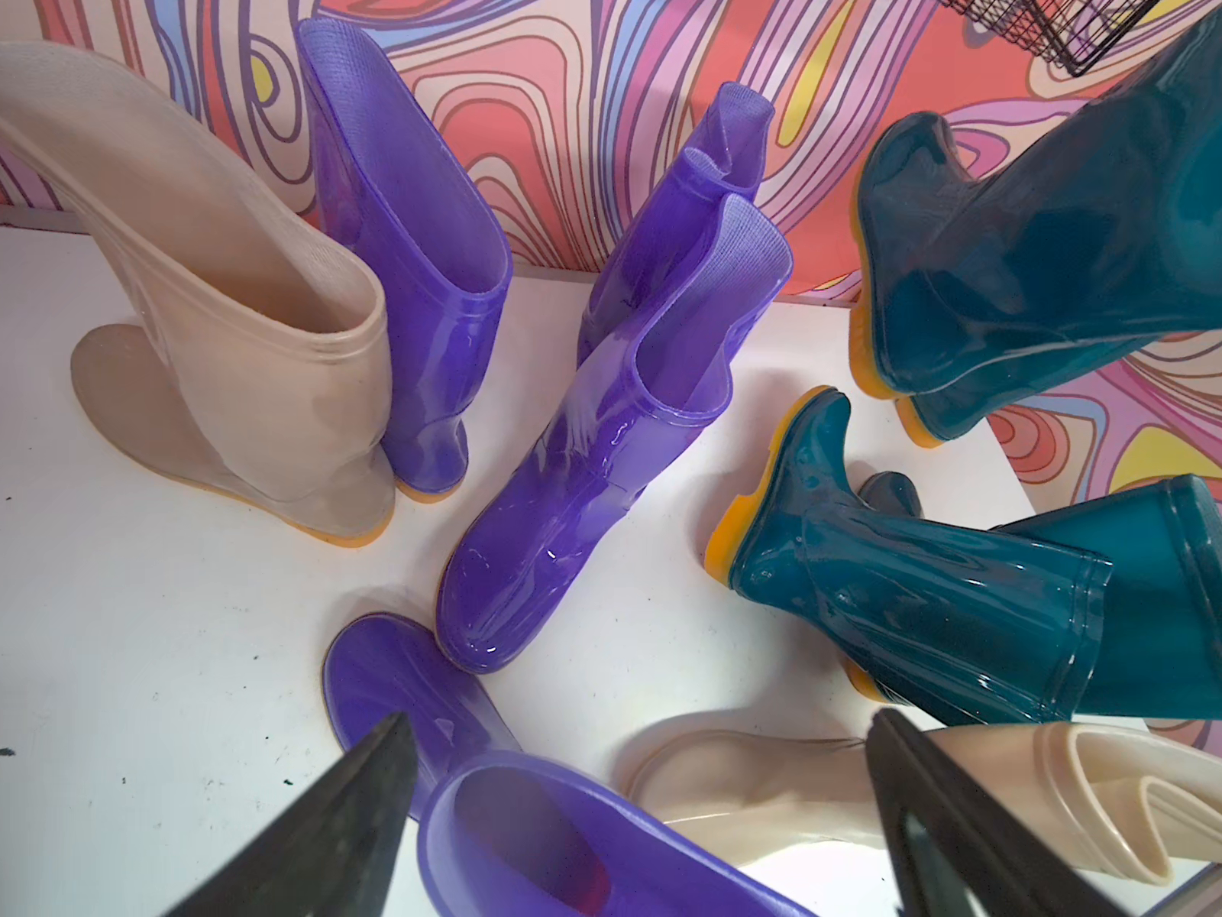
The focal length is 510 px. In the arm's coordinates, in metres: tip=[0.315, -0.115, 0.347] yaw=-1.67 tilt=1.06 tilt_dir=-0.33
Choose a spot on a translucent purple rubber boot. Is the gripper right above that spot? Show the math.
Translucent purple rubber boot: pixel (635, 393)
Spot straight below the gripper: (558, 757)
Gap right in the image ≈ 0.028 m
Gap up in the image ≈ 0.136 m
Image right, in the arm's axes = (cos(yaw), sin(yaw)) = (cos(-1.67), sin(-1.67)) = (-0.099, -0.995)
Image up, in the arm's axes = (-sin(yaw), cos(yaw)) = (0.995, -0.099)
Move = gap right * image right + gap up * image up = 0.028 * (-0.099, -0.995) + 0.136 * (0.995, -0.099) = (0.133, -0.041) m
Target = tip + move = (0.315, -0.115) + (0.133, -0.041) = (0.448, -0.156) m
Length of the move = sqrt(0.133^2 + (-0.041)^2) = 0.139 m
Lined up (within 0.02 m)? 0.139 >= 0.02, so no
